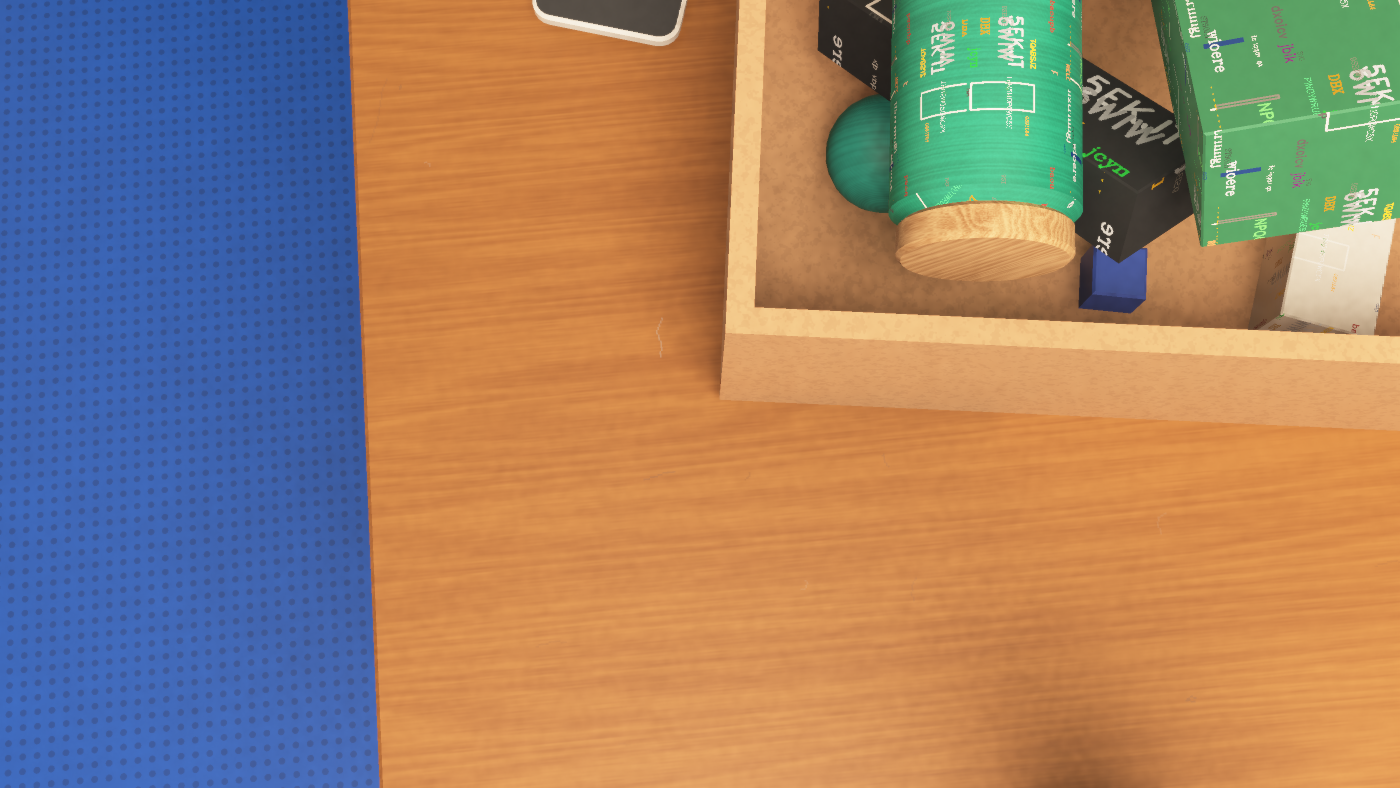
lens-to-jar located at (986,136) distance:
21.0 in
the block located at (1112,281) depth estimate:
25.9 in
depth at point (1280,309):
25.2 in
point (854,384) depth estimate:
24.8 in
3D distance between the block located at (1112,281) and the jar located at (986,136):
6.2 in
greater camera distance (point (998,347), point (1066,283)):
point (1066,283)
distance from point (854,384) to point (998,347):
3.5 in
